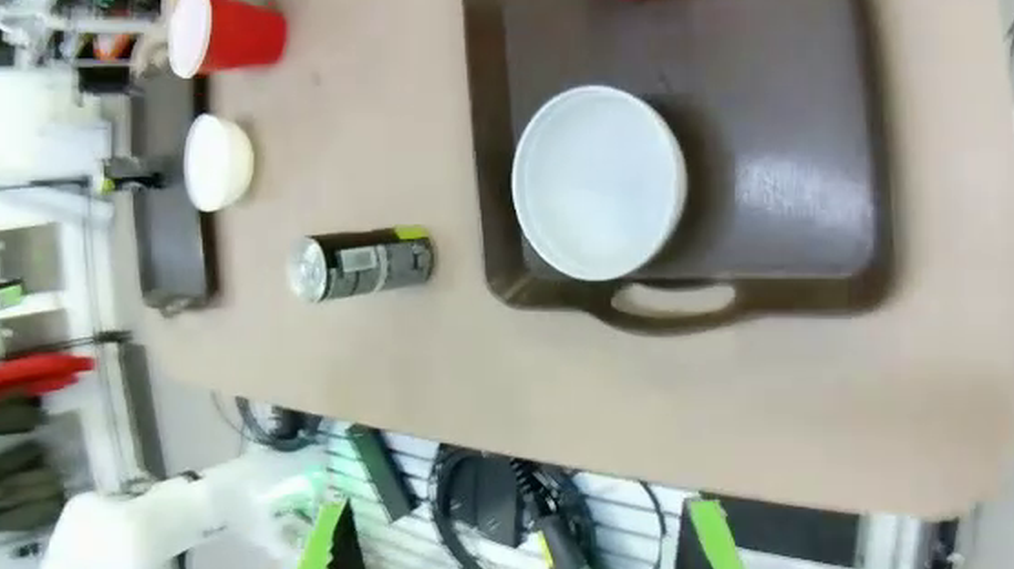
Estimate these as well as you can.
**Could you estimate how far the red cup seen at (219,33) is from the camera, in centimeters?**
roughly 56.3 centimeters

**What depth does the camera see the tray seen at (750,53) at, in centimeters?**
roughly 34.8 centimeters

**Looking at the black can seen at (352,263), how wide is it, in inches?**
roughly 1.8 inches

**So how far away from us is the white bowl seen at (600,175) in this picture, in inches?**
roughly 16.4 inches

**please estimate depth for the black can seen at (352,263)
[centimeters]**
roughly 48.1 centimeters

